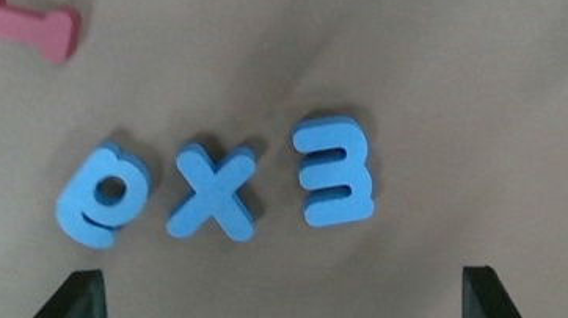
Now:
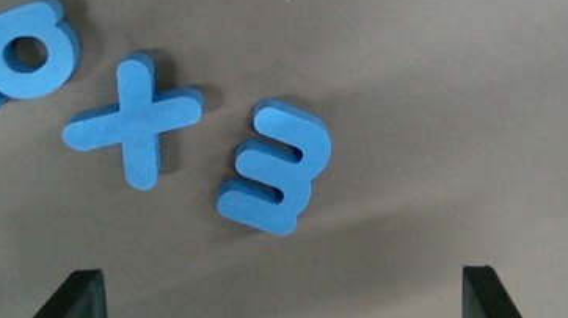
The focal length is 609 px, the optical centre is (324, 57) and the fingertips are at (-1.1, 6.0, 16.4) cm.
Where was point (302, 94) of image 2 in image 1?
[320, 106]
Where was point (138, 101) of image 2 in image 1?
[205, 178]
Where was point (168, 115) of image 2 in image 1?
[231, 176]
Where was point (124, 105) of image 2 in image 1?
[197, 187]
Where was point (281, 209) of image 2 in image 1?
[355, 198]
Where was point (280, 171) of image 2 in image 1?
[336, 171]
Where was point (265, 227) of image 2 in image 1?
[352, 218]
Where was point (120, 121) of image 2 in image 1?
[201, 200]
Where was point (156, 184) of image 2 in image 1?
[254, 229]
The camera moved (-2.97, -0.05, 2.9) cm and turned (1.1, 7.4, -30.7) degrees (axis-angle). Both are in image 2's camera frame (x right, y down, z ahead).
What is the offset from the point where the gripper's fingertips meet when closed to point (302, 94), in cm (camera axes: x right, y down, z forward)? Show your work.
In image 1: (320, 106)
Lens distortion: small
Corrected for the turn = (320, 106) rotated by (-1.1, -7.4, 30.7) degrees = (216, 88)
Parallax in x = 216 - 302 = -86 px
Pixels from centre = 216 - 324 = -108 px
Depth = (focal length * move right - pixels from centre * move ahead) / parallax = (609 * (-2.97) - (-108) * 2.9) / (-86) = (-1808.73 - (-313.2)) / (-86) = -1495.53 / (-86) = 17.4 cm
Right of the camera = (x - centre x) * depth / focal length = (302 - 324) * 17.4 / 609 = -0.6 cm
Down from the camera = (y - centre y) * depth / focal length = (94 - 57) * 17.4 / 609 = 1.1 cm
Offset = (right, down, depth) - fingertips = (-0.6, 1.1, 17.4) - (-1.1, 6.0, 16.4) = (0.5, -4.9, 1.0) cm
Between the fingers? no
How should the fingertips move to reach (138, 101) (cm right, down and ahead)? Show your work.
In image 1: (205, 178)
Lens distortion: small
Corrected for the turn = (205, 178) rotated by (-1.1, -7.4, 30.7) degrees = (73, 92)
Parallax in x = 73 - 138 = -65 px
Pixels from centre = 73 - 324 = -251 px
Depth = (focal length * move right - pixels from centre * move ahead) / parallax = (609 * (-2.97) - (-251) * 2.9) / (-65) = (-1808.73 - (-727.9)) / (-65) = -1080.83 / (-65) = 16.6 cm
Right of the camera = (x - centre x) * depth / focal length = (138 - 324) * 16.6 / 609 = -5.1 cm
Down from the camera = (y - centre y) * depth / focal length = (101 - 57) * 16.6 / 609 = 1.2 cm
Offset = (right, down, depth) - fingertips = (-5.1, 1.2, 16.6) - (-1.1, 6.0, 16.4) = (-4.0, -4.8, 0.2) cm
Between the fingers? no
